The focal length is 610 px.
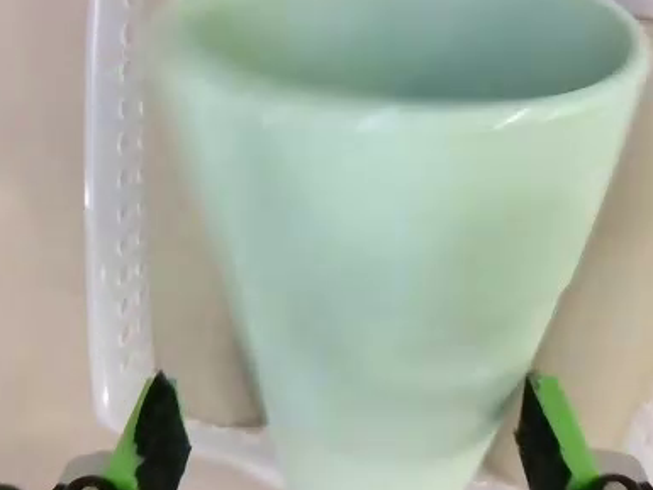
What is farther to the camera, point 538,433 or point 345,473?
point 345,473

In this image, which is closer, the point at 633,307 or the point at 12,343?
the point at 633,307

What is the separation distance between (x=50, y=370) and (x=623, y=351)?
0.280m

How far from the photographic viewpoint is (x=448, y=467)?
0.147m

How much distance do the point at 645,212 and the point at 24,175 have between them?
0.892ft

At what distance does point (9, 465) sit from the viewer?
0.339 metres

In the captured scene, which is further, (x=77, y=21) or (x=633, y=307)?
(x=77, y=21)

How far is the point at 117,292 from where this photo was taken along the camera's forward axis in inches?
8.27

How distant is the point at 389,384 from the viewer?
0.120 m

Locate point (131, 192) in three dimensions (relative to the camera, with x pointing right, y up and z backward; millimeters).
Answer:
(-65, 17, -197)

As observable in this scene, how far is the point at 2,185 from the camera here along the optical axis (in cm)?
28.7

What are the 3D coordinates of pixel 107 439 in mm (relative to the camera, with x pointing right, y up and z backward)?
(-119, -107, -312)

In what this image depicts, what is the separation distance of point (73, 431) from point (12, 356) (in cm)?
5.4

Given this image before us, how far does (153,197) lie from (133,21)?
0.182 feet

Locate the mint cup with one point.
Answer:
(392, 217)

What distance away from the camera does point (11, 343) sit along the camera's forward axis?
311 millimetres

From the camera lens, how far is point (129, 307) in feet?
0.704

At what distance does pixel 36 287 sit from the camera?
11.69 inches
